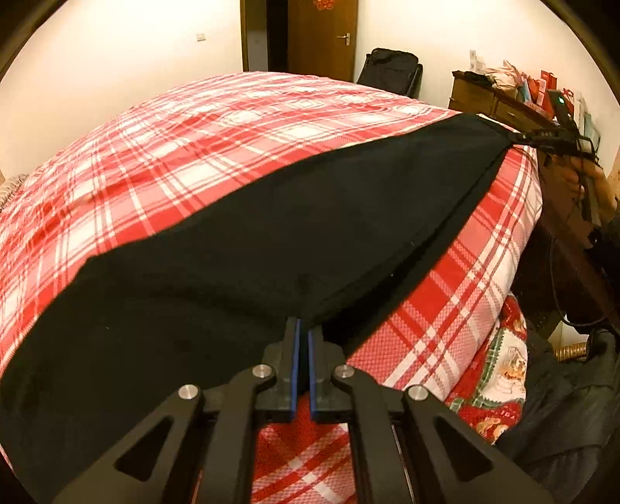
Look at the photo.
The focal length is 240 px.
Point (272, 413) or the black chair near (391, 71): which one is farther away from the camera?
Comparing the black chair near (391, 71) and point (272, 413), the more distant object is the black chair near (391, 71).

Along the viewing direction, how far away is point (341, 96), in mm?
The camera is separated from point (341, 96) by 532 millimeters.

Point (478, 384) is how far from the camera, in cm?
Point (478, 384) has a depth from the camera of 13 centimeters.

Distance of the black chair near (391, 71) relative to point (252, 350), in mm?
The estimated distance from the black chair near (391, 71) to point (252, 350) is 2524 millimeters.

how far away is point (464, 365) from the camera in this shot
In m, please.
The z-distance from the camera to point (464, 365) is 0.14 meters.

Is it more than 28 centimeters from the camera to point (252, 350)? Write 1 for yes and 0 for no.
0

